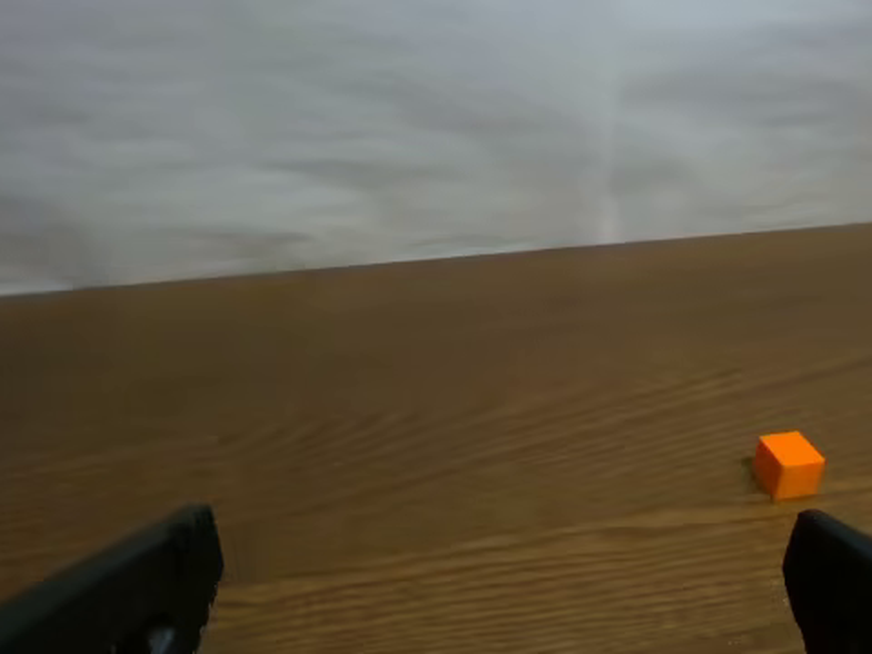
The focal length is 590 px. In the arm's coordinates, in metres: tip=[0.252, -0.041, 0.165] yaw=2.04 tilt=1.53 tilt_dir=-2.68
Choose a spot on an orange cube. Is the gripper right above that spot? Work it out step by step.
Orange cube: pixel (789, 462)
Spot straight below the gripper: below the image
Error right in the image ≈ 0.151 m
Error up in the image ≈ 0.192 m
Image right, in the arm's axes = (cos(yaw), sin(yaw)) = (cos(2.04), sin(2.04)) = (-0.452, 0.892)
Image up, in the arm's axes = (-sin(yaw), cos(yaw)) = (-0.892, -0.452)
Move = error right × image right + error up × image up = 0.151 × (-0.452, 0.892) + 0.192 × (-0.892, -0.452) = (-0.240, 0.048) m
New position = tip + move = (0.252, -0.041) + (-0.240, 0.048) = (0.012, 0.007) m
Length of the move = √((-0.240)² + 0.048²) = 0.245 m
Lined up (within 0.02 m)? 0.245 ≥ 0.02, so no
